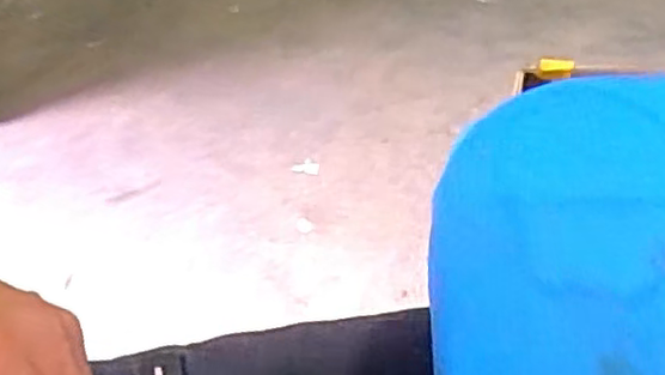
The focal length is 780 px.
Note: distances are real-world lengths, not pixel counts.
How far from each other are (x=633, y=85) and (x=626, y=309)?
0.491 feet

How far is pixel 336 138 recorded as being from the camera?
125.9 centimetres

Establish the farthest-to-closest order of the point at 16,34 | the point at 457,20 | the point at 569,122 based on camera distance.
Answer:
the point at 16,34 → the point at 457,20 → the point at 569,122

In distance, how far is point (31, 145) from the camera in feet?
4.301

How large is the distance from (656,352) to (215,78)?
1.125 metres

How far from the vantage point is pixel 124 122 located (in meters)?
1.321

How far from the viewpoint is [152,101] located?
53.67 inches

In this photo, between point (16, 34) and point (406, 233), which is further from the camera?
point (16, 34)

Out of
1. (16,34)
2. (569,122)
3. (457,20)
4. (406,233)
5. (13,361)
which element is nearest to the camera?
(13,361)

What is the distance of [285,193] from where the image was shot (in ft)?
3.996

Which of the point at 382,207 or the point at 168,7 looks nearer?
the point at 382,207

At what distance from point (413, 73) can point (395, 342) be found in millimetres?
867

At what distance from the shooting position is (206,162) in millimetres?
1267

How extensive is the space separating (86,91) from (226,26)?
28.1 centimetres

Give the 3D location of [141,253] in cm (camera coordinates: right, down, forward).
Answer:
(-28.7, 9.6, 122.9)

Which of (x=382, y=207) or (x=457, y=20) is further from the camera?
(x=457, y=20)

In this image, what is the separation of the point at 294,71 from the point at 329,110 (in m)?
0.117

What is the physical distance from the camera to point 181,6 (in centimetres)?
153.0

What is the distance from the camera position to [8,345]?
0.849 feet

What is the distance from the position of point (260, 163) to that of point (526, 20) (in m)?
0.624

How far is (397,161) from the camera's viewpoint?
4.030ft

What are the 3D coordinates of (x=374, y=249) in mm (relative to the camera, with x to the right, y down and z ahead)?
(62, 86, 1121)

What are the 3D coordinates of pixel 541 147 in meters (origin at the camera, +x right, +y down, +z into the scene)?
(0.112, -0.021, 0.407)
